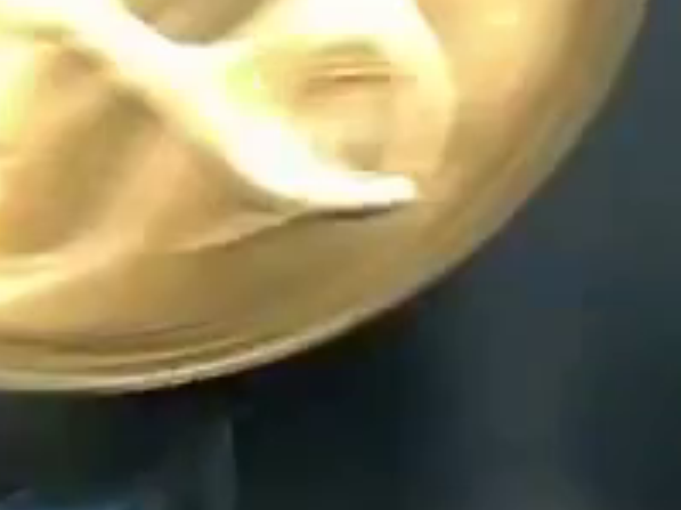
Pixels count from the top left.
The picture puts the spot at pixel (189, 189) at a depth of 8.7 cm.
Of the spot at pixel (268, 306) and the spot at pixel (313, 436), the more distant from the viewpoint is the spot at pixel (313, 436).
From the lens, the spot at pixel (53, 275) is about 8.7 cm away.
The Euclidean distance from the spot at pixel (313, 436) to the spot at pixel (53, 275) measures 4.3 cm.
The estimated distance from the spot at pixel (128, 313) to the spot at pixel (189, 189) is 1.0 cm.
The spot at pixel (347, 83) and the spot at pixel (268, 306) are 1.8 cm apart.
